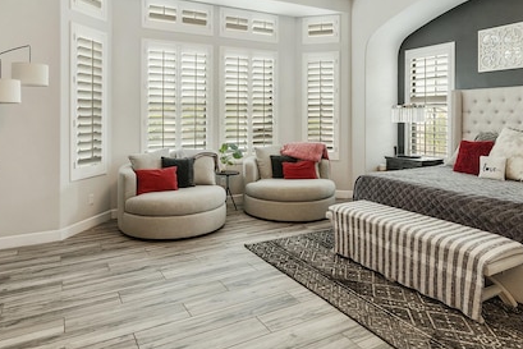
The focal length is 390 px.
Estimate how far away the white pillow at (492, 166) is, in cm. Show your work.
Opposite edges: (479, 168), (505, 168)
True size ≈ 26.0 cm
Size in pixels = 505 - 479 = 26 px
Distance = focal length * true size / size in pixels = 390 * 26.0 / 26 = 390.0 cm
